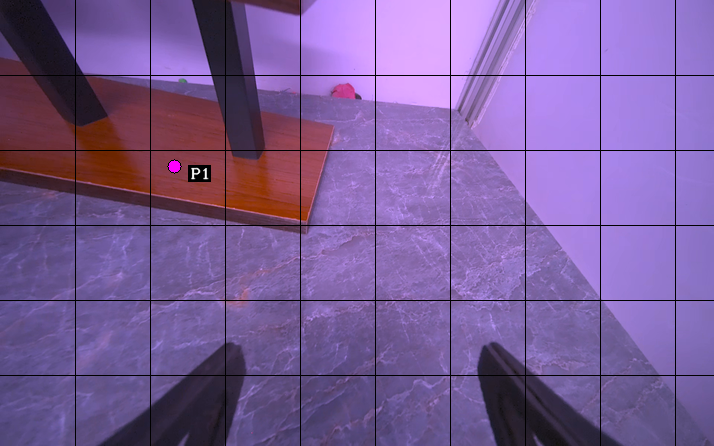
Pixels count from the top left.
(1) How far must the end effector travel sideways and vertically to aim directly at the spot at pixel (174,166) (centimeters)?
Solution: left by 16.4 cm / up by 2.8 cm
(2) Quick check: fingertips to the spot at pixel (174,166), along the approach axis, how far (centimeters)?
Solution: 15.5 cm
